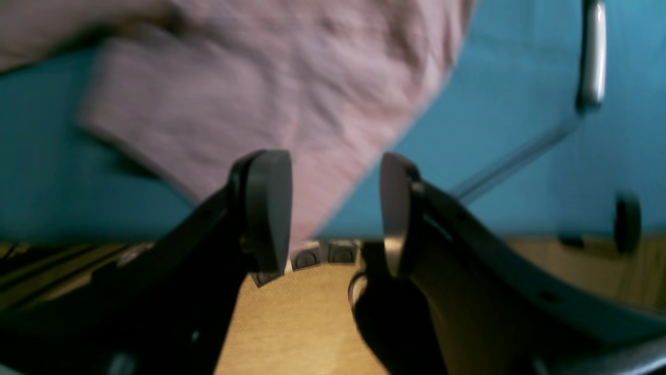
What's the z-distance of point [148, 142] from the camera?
0.175 m
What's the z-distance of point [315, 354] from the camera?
1.011 m
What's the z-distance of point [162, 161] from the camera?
0.176 m
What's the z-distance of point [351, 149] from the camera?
0.214 m
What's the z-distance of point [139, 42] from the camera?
0.179 m
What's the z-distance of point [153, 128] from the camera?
0.176 m
